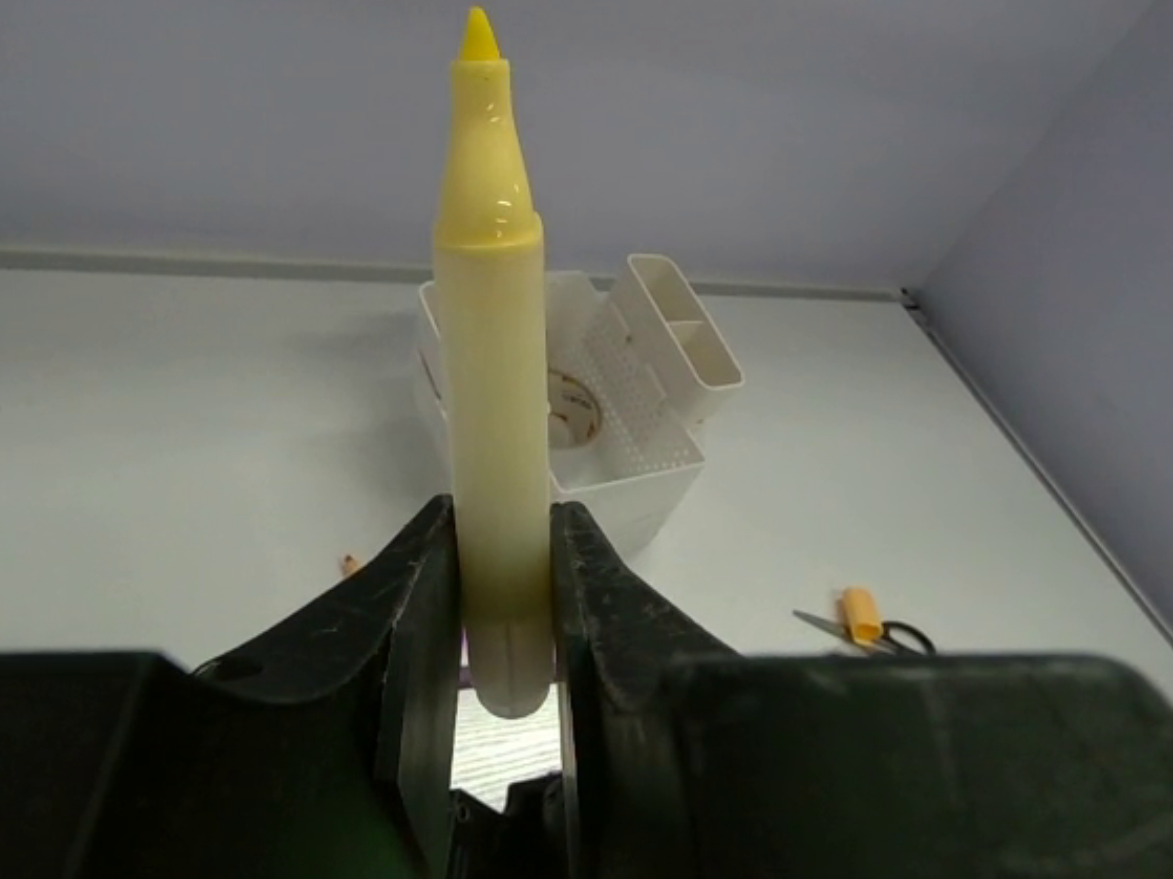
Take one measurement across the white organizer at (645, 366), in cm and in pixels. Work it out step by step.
Physical size ≈ 21.1 cm
Opposite edges: (641, 254), (649, 540)
Size in the image = √((649 − 641)² + (540 − 254)²) = 286 px
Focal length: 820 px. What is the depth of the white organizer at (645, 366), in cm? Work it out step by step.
Depth = focal length × physical size / size in the image = 820 × 21.1 / 286 = 60.5 cm
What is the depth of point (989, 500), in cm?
78.6
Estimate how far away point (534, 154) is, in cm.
73.2
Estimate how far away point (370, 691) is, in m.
0.064
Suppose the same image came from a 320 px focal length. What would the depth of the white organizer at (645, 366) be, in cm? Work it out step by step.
Depth = focal length × physical size / size in the image = 320 × 21.1 / 286 = 23.6 cm
